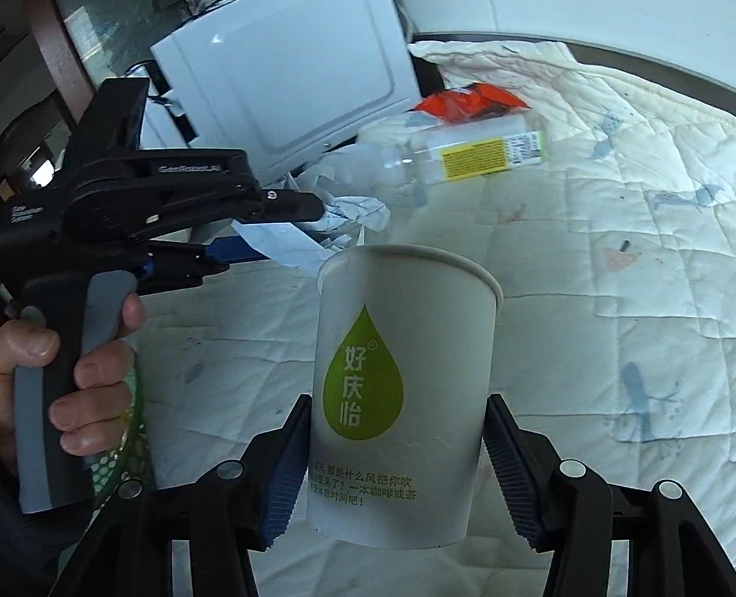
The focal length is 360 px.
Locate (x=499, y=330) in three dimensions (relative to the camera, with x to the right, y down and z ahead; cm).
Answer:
(8.0, 1.9, 20.8)

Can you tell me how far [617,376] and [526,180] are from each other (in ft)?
0.676

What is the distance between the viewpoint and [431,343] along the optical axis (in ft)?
0.310

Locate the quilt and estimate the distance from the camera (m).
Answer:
(659, 324), 0.166 m

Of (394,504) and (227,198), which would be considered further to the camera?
(227,198)

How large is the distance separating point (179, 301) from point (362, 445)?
32.4 centimetres

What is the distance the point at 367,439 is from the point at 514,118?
33.3 centimetres

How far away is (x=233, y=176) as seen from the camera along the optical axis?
0.145 m

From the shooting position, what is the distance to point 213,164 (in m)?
0.142

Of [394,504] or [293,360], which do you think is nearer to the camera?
[394,504]

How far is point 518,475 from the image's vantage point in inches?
2.93

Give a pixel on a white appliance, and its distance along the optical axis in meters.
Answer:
(295,87), 0.373 meters

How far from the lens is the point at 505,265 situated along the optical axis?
23.9 centimetres

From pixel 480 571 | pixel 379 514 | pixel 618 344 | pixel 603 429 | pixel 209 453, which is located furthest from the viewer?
pixel 209 453

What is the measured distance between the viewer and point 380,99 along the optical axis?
1.428ft

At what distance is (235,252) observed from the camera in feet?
0.737

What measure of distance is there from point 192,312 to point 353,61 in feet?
1.163

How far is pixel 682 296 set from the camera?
6.68 inches

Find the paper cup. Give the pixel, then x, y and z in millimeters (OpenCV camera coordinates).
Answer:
[405, 382], at (10, 22, 92)

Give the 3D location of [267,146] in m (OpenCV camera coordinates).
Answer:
(-0.128, -0.190, 0.405)
